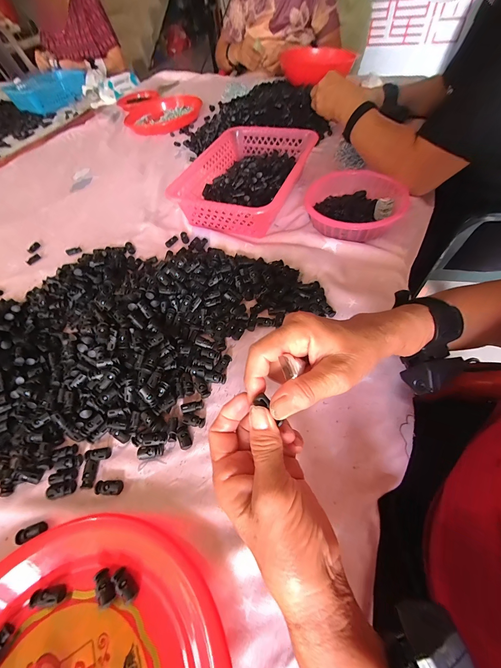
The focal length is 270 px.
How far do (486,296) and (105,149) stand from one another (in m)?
0.975

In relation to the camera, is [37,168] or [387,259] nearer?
[387,259]

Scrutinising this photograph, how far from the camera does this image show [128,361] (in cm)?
34.7

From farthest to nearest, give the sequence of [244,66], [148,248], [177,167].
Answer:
[244,66] > [177,167] > [148,248]

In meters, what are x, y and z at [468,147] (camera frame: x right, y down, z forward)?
(0.373, -0.319, 0.459)

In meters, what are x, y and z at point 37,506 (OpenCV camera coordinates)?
(-0.228, 0.185, 0.287)

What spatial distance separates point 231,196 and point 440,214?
0.443 metres

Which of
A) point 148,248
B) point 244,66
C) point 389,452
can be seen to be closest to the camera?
point 389,452

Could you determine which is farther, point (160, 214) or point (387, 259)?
point (160, 214)

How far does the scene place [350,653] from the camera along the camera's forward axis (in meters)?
0.149

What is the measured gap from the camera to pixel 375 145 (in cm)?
51.6

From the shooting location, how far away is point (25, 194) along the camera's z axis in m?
0.667

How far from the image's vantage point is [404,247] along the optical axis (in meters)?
0.445

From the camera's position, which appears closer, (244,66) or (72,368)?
(72,368)

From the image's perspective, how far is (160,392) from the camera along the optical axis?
332 millimetres

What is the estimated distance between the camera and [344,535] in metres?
0.247

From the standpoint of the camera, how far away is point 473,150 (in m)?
0.462

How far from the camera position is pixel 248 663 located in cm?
21.4

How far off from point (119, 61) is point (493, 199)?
1.555 metres

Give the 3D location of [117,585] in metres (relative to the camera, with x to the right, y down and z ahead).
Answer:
(-0.120, 0.226, 0.242)

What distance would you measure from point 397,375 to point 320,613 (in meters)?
0.256

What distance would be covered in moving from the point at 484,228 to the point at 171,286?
60.1 cm

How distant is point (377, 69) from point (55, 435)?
2.471m
